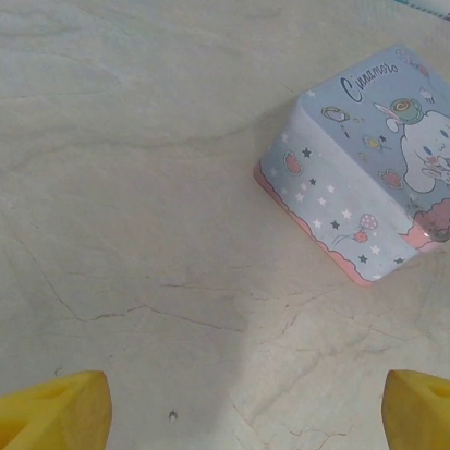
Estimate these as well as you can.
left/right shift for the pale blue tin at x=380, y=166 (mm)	86 right
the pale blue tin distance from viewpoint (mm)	267
